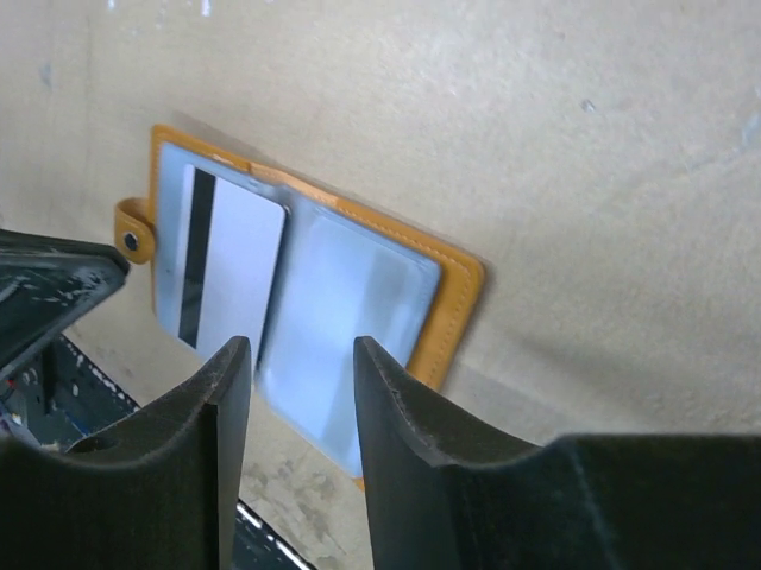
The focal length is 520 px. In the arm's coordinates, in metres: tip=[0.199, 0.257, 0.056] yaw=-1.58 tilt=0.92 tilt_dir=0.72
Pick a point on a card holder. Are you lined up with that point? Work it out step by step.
Card holder: at (459, 291)
Spot straight below the gripper: (373, 317)
Gap right in the image ≈ 0.028 m
Gap up in the image ≈ 0.012 m
Image right, in the arm's axes = (cos(yaw), sin(yaw)) = (cos(-1.58), sin(-1.58)) = (-0.009, -1.000)
Image up, in the arm's axes = (-sin(yaw), cos(yaw)) = (1.000, -0.009)
Move = gap right · image right + gap up · image up = 0.028 · (-0.009, -1.000) + 0.012 · (1.000, -0.009) = (0.012, -0.028) m
Goal = tip + move = (0.199, 0.257) + (0.012, -0.028) = (0.211, 0.229) m
Distance to move = √(0.012² + (-0.028)²) = 0.030 m
Lined up (within 0.02 m)? 0.030 ≥ 0.02, so no
